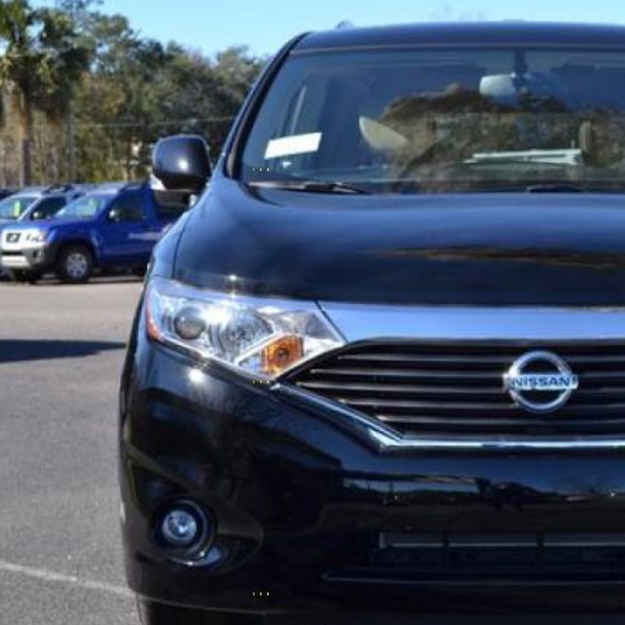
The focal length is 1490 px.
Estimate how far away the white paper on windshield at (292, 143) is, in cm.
472.3
